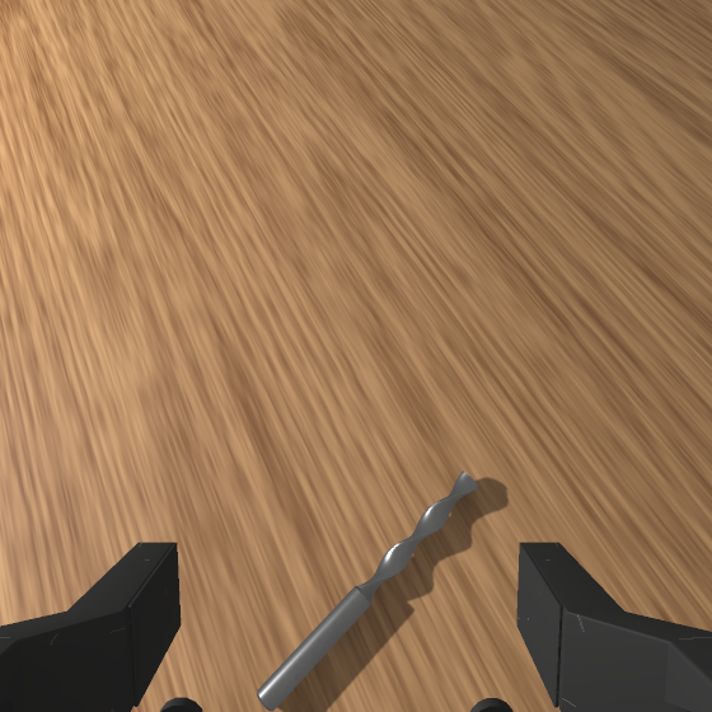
How far away from the viewer does the surface at (435, 399) sit? Report lengths in cm.

About 18.3 centimetres.

Does the surface at (519, 139) lie farther from the camera than the surface at (558, 350)? Write 1 for yes and 0 for no.

1

From this vantage point, how far off is the surface at (296, 14)? Report lengths in cm.

About 29.4 centimetres.

